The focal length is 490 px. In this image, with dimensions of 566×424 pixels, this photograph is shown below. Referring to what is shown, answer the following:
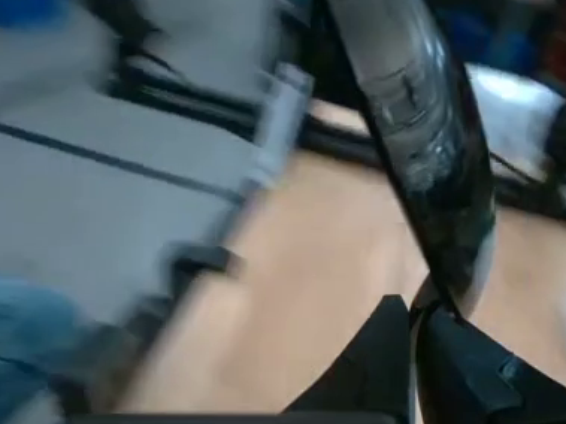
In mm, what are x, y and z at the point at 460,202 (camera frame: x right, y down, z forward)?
(32, -2, 83)

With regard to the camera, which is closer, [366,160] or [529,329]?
[529,329]

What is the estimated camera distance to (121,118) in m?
2.490

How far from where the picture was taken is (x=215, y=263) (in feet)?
1.447

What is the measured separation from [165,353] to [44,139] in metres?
2.125

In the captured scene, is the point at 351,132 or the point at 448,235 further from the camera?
the point at 351,132

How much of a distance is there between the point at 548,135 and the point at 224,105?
1.447 ft

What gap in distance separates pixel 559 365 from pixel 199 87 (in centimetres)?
58.9

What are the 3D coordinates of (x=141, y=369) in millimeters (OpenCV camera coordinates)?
(-96, 109, 347)

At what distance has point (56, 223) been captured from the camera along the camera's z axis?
1.778 m

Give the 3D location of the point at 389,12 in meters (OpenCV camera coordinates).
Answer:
(0.017, -0.032, 0.075)

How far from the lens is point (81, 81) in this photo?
2.796 meters

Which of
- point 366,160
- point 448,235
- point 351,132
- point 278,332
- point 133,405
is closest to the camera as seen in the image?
point 448,235

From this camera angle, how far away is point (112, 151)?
2228 millimetres

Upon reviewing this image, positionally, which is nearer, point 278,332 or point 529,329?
point 278,332

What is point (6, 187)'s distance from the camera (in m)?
1.914

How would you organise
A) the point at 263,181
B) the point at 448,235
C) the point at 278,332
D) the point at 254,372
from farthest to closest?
1. the point at 263,181
2. the point at 278,332
3. the point at 254,372
4. the point at 448,235

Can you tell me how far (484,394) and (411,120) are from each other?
44 mm

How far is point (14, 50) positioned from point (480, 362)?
134.85 inches

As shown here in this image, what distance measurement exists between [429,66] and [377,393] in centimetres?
5.2

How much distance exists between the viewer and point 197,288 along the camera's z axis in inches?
16.69

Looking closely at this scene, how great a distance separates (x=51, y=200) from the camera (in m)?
1.881

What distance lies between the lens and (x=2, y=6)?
10.698ft
